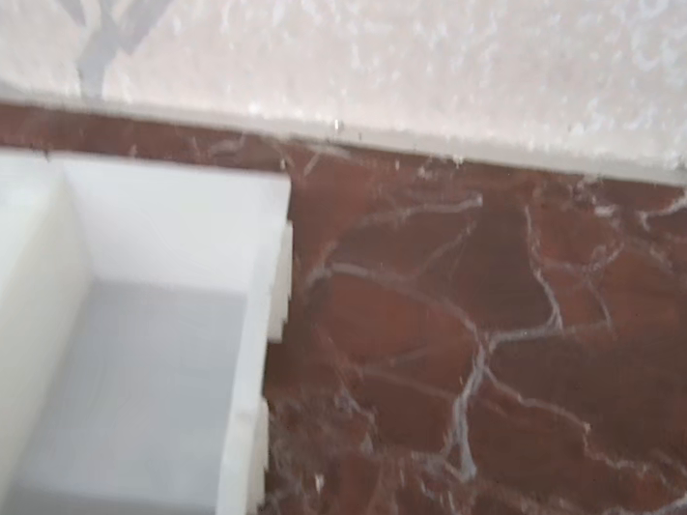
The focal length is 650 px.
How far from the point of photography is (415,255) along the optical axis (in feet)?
1.324

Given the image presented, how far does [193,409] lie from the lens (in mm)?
324

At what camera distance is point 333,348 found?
0.356 meters

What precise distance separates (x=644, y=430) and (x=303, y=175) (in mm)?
250

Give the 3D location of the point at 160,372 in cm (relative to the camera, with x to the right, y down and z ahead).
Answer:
(-9.4, 5.5, 33.6)

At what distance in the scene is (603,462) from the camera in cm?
32.4

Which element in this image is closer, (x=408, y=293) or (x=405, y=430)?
(x=405, y=430)

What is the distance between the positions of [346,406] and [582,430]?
0.393 feet

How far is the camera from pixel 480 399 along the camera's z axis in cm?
34.2

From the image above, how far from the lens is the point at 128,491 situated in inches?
11.63

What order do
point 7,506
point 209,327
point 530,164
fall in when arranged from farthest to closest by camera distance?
point 530,164 > point 209,327 > point 7,506

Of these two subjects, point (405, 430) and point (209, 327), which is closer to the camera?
point (405, 430)

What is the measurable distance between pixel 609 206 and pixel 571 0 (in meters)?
0.132

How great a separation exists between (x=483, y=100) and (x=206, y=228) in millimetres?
252

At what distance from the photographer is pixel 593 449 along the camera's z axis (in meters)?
0.328

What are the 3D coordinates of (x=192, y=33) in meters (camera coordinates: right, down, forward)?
(-0.111, -0.155, 0.476)

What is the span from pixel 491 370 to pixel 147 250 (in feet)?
0.636

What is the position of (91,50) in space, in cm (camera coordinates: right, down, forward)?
(-19.3, -14.8, 49.5)

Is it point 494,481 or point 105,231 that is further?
point 105,231

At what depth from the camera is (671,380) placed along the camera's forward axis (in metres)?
0.357

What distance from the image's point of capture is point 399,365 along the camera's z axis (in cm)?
35.2

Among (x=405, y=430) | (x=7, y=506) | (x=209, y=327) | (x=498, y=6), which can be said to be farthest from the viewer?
(x=498, y=6)

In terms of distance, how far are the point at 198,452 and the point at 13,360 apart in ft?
0.297
